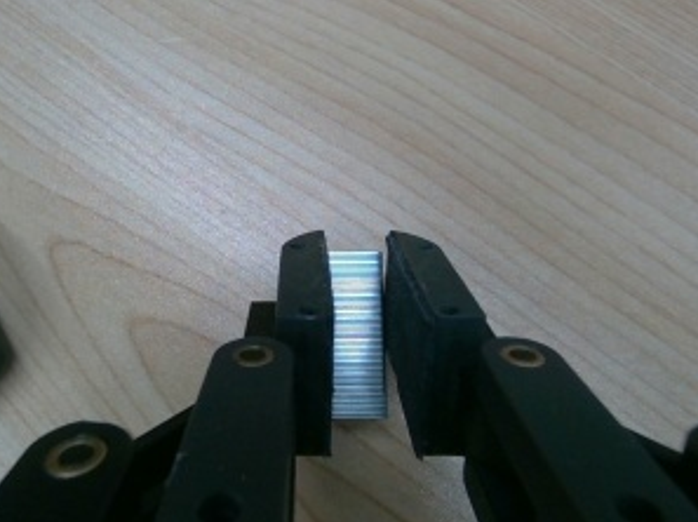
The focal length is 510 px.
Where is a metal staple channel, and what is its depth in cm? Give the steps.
Location: (358, 400)
Endpoints: (355, 251), (361, 418)
Apparent span = √((361 - 355)² + (418 - 251)²) = 167 px
Physical span ≈ 3.3 cm
Depth = focal length × physical span / apparent span = 510 × 3.3 / 167 = 10.1 cm
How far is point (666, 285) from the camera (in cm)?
11.9
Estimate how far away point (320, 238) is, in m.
0.099
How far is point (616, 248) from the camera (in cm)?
12.1
